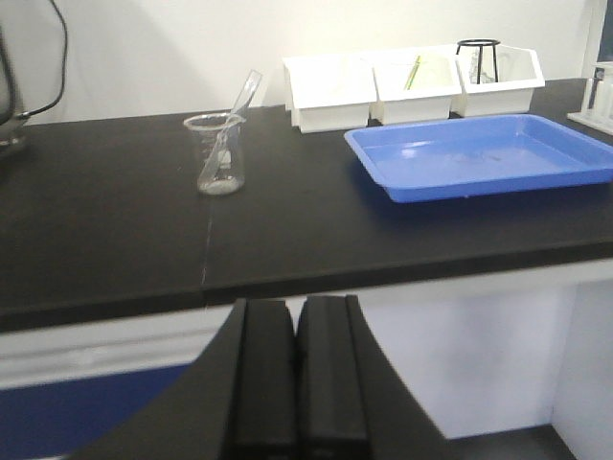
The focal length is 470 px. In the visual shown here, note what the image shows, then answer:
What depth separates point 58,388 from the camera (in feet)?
1.612

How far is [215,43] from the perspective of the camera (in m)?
1.049

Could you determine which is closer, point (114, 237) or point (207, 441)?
point (207, 441)

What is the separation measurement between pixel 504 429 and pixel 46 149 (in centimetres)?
118.1

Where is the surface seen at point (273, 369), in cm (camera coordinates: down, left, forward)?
(3.0, 0.5, 9.2)

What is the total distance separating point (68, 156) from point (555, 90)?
1.028 metres

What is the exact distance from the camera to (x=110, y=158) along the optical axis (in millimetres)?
813

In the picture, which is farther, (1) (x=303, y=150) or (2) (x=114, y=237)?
(1) (x=303, y=150)

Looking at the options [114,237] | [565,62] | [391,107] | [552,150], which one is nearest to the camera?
[114,237]

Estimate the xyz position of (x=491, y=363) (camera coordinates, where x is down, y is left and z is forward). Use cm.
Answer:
(33.0, -41.6, 104.4)

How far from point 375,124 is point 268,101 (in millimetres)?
318

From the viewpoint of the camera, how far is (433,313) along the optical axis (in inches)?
38.11

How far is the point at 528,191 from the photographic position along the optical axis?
1.950 ft

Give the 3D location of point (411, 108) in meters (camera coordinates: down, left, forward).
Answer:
(-0.195, -0.207, 0.887)

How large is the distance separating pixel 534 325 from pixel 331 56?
723 millimetres

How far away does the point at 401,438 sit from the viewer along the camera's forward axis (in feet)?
0.229

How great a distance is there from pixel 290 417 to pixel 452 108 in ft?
3.078

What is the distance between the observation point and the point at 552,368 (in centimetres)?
107.5

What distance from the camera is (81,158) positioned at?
2.696 feet

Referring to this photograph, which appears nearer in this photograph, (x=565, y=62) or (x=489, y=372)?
(x=489, y=372)

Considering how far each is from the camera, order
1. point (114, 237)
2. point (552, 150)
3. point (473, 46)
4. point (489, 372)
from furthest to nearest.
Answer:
point (489, 372) > point (473, 46) > point (552, 150) > point (114, 237)

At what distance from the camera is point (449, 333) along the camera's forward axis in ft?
3.255

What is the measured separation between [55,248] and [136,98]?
62.9 cm
